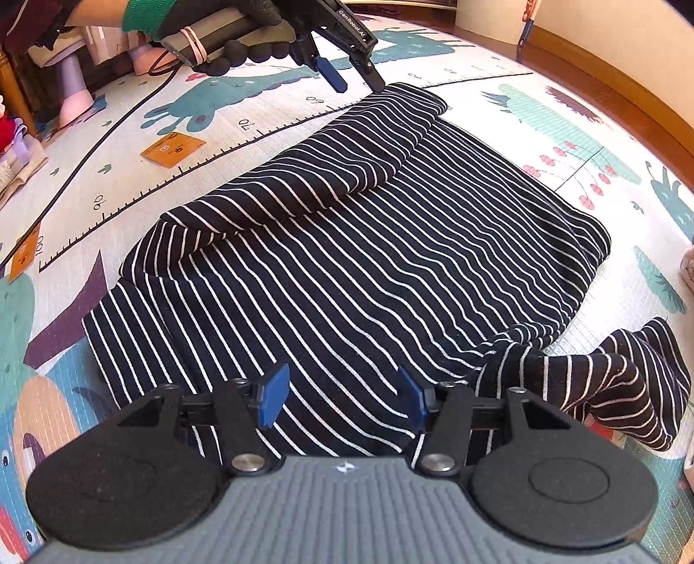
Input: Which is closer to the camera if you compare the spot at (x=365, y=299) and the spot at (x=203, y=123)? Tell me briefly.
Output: The spot at (x=365, y=299) is nearer.
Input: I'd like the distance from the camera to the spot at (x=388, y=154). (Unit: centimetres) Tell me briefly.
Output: 28.1 cm or so.
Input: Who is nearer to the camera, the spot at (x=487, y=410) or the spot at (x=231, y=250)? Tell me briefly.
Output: The spot at (x=487, y=410) is nearer the lens.
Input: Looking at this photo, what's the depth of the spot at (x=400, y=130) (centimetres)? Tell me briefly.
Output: 29.6 cm from the camera.
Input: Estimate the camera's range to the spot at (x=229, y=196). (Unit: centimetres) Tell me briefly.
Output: Somewhere near 21.9 cm.
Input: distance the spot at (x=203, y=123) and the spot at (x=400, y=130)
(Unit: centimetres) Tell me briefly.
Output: Straight line: 26.2 cm.
